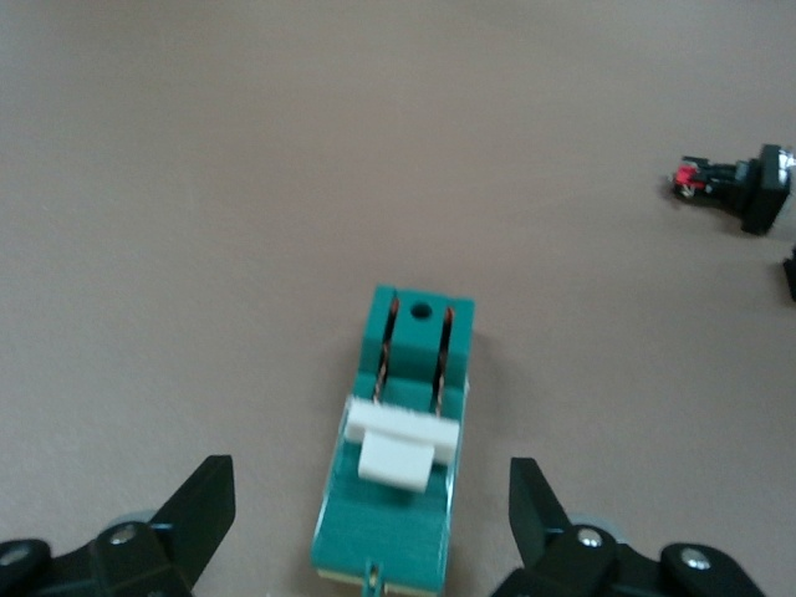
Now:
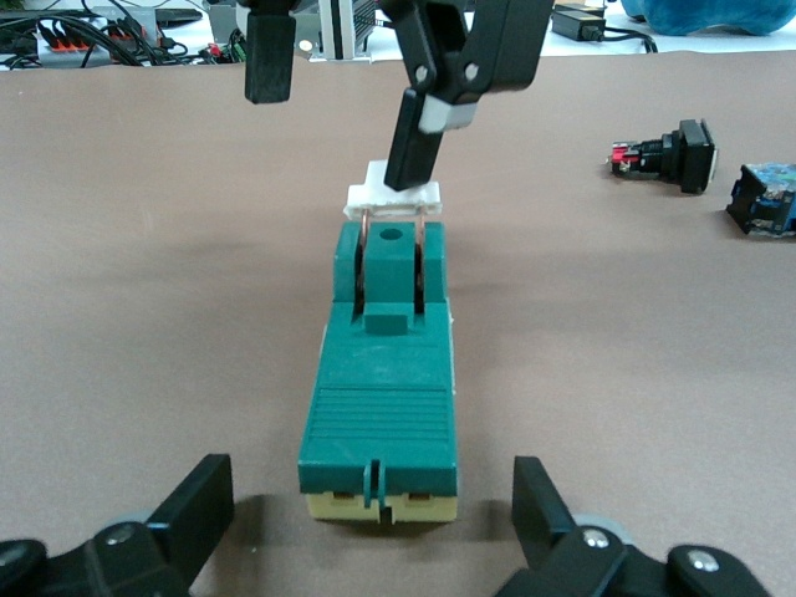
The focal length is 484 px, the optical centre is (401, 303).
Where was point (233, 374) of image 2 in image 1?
[261, 406]
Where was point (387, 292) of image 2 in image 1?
[410, 371]
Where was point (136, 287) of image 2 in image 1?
[176, 285]
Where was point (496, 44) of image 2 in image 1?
moved
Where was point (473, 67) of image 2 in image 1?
moved
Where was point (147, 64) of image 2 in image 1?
out of view
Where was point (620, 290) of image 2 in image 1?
[643, 357]
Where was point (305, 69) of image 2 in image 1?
out of view
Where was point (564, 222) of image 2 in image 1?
[606, 256]
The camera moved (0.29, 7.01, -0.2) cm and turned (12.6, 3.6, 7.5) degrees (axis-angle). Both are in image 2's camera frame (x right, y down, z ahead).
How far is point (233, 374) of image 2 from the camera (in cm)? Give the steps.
In image 1: (261, 406)
Lens distortion: small
With the camera's turn undone = (261, 406) rotated by (-12.6, -3.6, -7.5) degrees = (238, 550)
Parallax in y = 550 − 374 = 176 px
Pixels from centre = 550 − 303 = 247 px
Depth = (focal length × move down − pixels from centre × move ahead) ÷ parallax = (484 × 7.01 − 247 × (-0.2)) ÷ 176 = (3392.84 − (-49.4)) ÷ 176 = 3442.24 ÷ 176 = 19.6 cm
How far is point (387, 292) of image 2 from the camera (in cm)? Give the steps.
In image 1: (410, 371)
Lens distortion: small
With the camera's turn undone = (410, 371) rotated by (-12.6, -3.6, -7.5) degrees = (396, 485)
Parallax in y = 485 − 292 = 193 px
Pixels from centre = 485 − 303 = 182 px
Depth = (focal length × move down − pixels from centre × move ahead) ÷ parallax = (484 × 7.01 − 182 × (-0.2)) ÷ 193 = (3392.84 − (-36.4)) ÷ 193 = 3429.24 ÷ 193 = 17.8 cm
